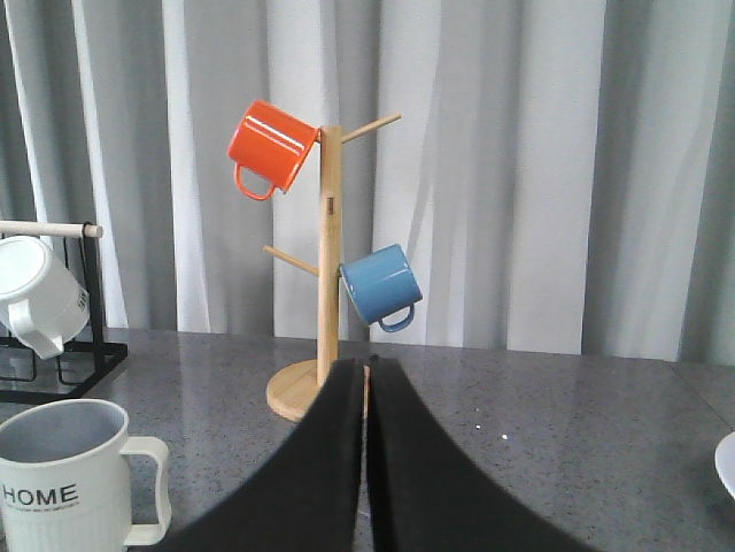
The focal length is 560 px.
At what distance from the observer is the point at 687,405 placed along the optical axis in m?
0.620

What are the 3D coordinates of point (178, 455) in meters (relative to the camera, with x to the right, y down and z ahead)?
(-0.175, 0.174, 0.513)

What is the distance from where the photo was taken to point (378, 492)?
90 mm

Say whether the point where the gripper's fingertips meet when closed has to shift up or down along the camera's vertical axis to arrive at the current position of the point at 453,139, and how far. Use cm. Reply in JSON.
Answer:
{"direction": "up", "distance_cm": 18.0}

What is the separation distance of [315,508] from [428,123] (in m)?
0.635

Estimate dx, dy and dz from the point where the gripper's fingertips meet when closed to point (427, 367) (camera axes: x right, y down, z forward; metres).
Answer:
(0.069, 0.096, 0.578)

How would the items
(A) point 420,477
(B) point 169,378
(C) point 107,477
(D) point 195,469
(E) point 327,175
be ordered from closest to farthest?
(A) point 420,477
(C) point 107,477
(D) point 195,469
(E) point 327,175
(B) point 169,378

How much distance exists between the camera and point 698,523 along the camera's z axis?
44.0 centimetres

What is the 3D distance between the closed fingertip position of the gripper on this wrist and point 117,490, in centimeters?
33.2

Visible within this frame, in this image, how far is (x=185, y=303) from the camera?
77.4cm

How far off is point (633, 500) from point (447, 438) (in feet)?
1.526

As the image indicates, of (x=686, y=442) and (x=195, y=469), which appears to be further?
(x=686, y=442)

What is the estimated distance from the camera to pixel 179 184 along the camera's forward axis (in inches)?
28.13

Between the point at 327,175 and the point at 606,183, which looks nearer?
the point at 327,175

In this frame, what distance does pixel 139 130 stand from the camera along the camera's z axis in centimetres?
74.1

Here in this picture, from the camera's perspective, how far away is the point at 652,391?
0.648 metres

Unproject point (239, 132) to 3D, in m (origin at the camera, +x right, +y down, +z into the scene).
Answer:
(-0.122, -0.121, 0.522)

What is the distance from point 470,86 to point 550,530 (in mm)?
649

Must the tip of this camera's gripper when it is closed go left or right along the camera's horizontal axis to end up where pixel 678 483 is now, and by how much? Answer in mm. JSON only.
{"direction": "right", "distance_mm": 263}

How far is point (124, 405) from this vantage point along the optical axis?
0.594 meters

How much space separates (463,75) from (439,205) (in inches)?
6.04

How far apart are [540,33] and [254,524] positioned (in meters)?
0.673

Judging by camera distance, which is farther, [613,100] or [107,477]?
[613,100]

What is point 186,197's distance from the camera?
0.716 m

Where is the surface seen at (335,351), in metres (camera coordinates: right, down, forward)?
(-0.039, 0.095, 0.610)

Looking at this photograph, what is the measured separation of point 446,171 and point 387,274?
0.614 feet

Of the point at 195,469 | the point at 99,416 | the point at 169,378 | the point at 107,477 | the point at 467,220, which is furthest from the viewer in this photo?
the point at 467,220
